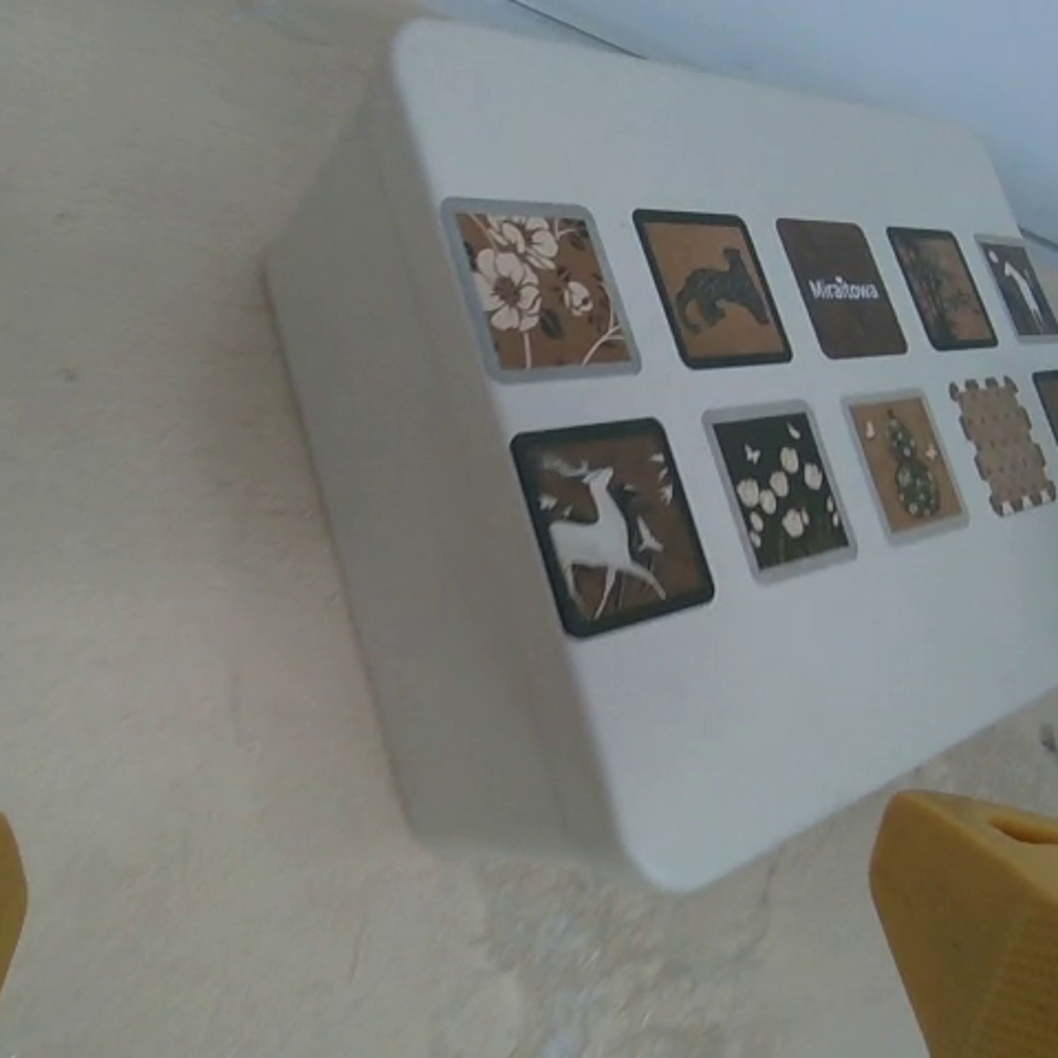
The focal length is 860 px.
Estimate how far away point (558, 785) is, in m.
0.157
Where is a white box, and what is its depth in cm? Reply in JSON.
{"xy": [770, 664], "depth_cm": 17.2}
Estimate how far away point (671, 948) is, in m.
0.244
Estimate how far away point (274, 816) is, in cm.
20.1
